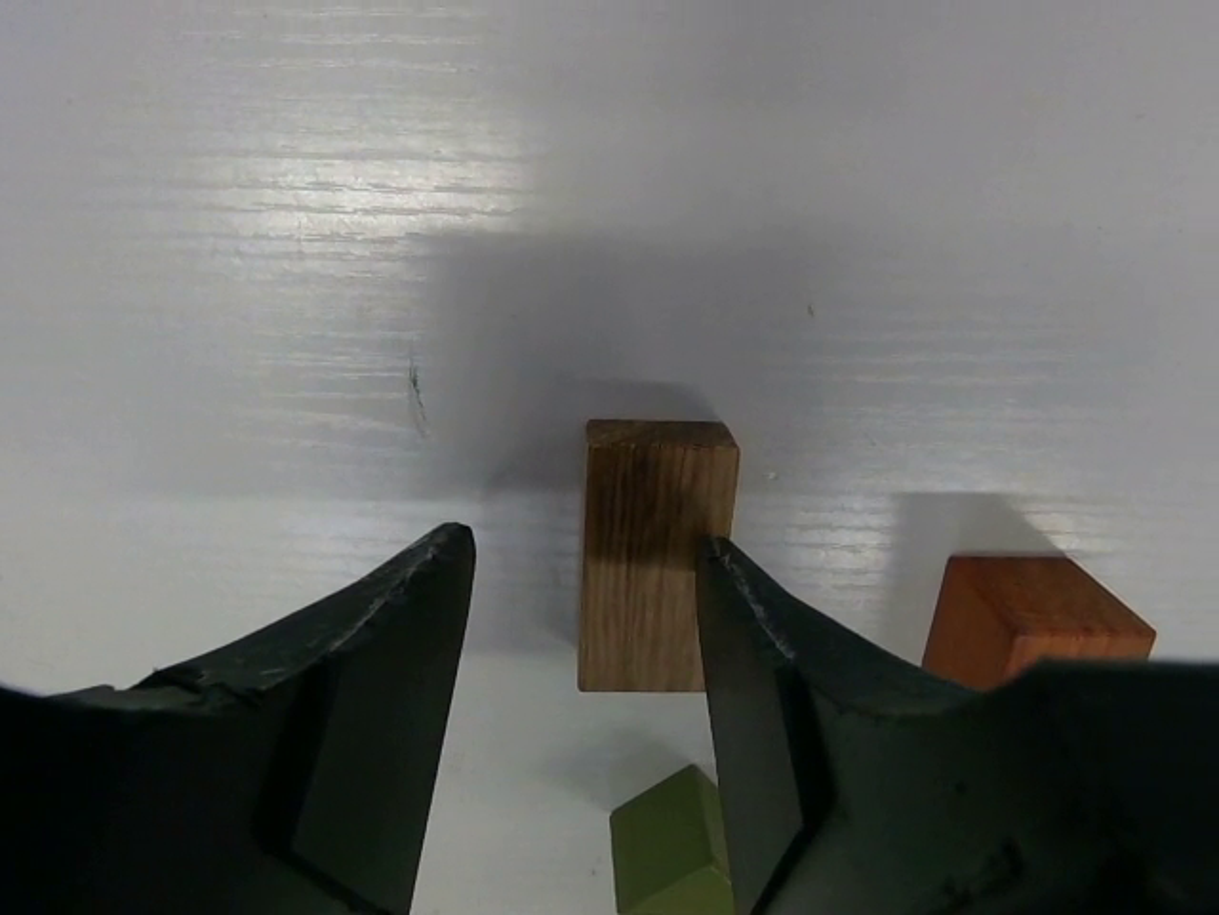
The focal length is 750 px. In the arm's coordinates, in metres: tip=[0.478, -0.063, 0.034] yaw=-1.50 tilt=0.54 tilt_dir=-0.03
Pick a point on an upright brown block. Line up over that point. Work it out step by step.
Upright brown block: pixel (658, 542)
Spot straight below the gripper: (579, 548)
Gap right in the image: about 0.016 m
Gap up in the image: about 0.001 m
Image right, in the arm's axes = (cos(yaw), sin(yaw)) = (cos(-1.50), sin(-1.50)) = (0.071, -0.997)
Image up, in the arm's axes = (-sin(yaw), cos(yaw)) = (0.997, 0.071)
Move = gap right * image right + gap up * image up = 0.016 * (0.071, -0.997) + 0.001 * (0.997, 0.071) = (0.002, -0.016) m
New position = tip + move = (0.478, -0.063) + (0.002, -0.016) = (0.480, -0.079) m
Distance to move = sqrt(0.002^2 + (-0.016)^2) = 0.016 m
Already lined up (within 0.02 m)? 0.016 < 0.02, so yes
